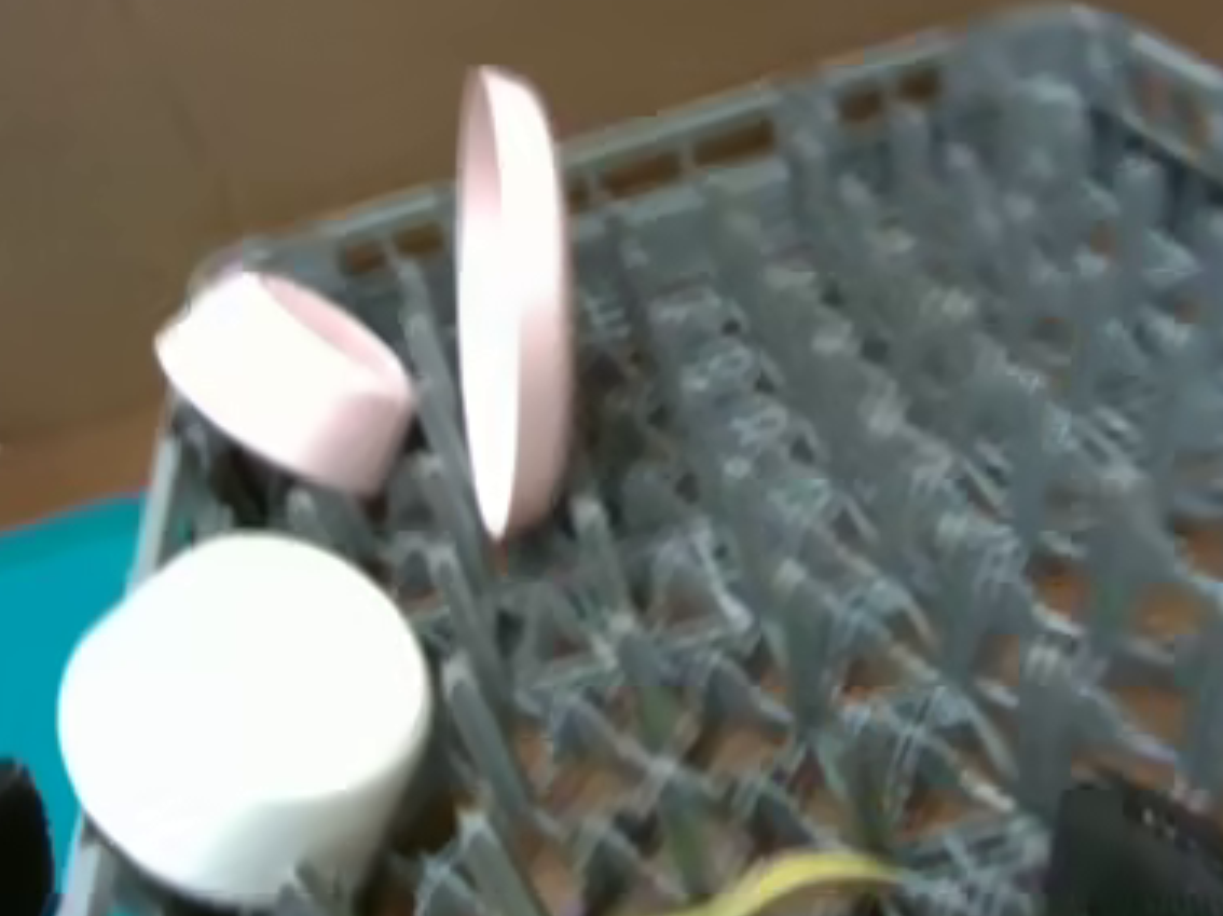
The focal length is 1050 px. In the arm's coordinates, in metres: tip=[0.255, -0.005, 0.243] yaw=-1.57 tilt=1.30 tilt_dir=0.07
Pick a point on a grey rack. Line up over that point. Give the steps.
Grey rack: pixel (1075, 487)
Spot straight below the gripper: below the image
Offset right in the image ≈ 0.154 m
Offset up in the image ≈ 0.250 m
Image right, in the arm's axes = (cos(yaw), sin(yaw)) = (cos(-1.57), sin(-1.57)) = (0.001, -1.000)
Image up, in the arm's axes = (-sin(yaw), cos(yaw)) = (1.000, 0.001)
Move = offset right × image right + offset up × image up = 0.154 × (0.001, -1.000) + 0.250 × (1.000, 0.001) = (0.250, -0.154) m
New position = tip + move = (0.255, -0.005) + (0.250, -0.154) = (0.505, -0.159) m
Distance to move = √(0.250² + (-0.154)²) = 0.294 m
Lined up before the move (within 0.02 m)? 0.294 ≥ 0.02, so no
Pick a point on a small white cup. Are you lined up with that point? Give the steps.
Small white cup: pixel (247, 678)
Spot straight below the gripper: below the image
Offset right in the image ≈ -0.129 m
Offset up in the image ≈ 0.143 m
Image right, in the arm's axes = (cos(yaw), sin(yaw)) = (cos(-1.57), sin(-1.57)) = (0.001, -1.000)
Image up, in the arm's axes = (-sin(yaw), cos(yaw)) = (1.000, 0.001)
Move = offset right × image right + offset up × image up = -0.129 × (0.001, -1.000) + 0.143 × (1.000, 0.001) = (0.143, 0.129) m
New position = tip + move = (0.255, -0.005) + (0.143, 0.129) = (0.398, 0.124) m
Distance to move = √(0.143² + 0.129²) = 0.193 m
Lined up (within 0.02 m)? 0.193 ≥ 0.02, so no
